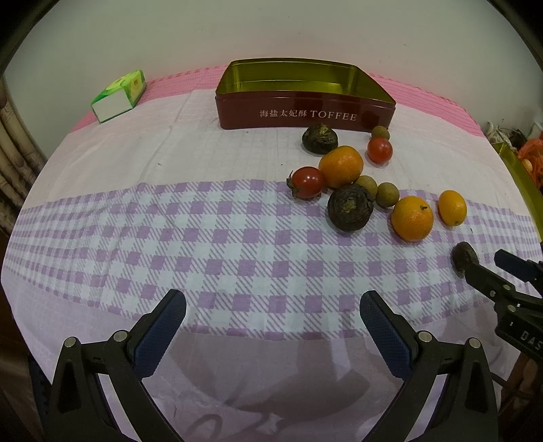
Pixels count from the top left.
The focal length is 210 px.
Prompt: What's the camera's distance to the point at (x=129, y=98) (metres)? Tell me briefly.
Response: Along the camera's viewing axis, the point at (x=129, y=98) is 0.288 metres out.

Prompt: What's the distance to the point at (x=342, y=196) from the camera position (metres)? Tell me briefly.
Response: The point at (x=342, y=196) is at a depth of 0.160 metres.

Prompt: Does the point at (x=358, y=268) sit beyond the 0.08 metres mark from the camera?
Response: Yes

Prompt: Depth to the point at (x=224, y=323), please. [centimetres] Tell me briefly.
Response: The point at (x=224, y=323) is at a depth of 13.3 centimetres.

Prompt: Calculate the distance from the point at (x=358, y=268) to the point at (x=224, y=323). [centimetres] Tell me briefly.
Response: The distance of the point at (x=358, y=268) from the point at (x=224, y=323) is about 10.9 centimetres.

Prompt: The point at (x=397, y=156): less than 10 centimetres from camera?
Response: No

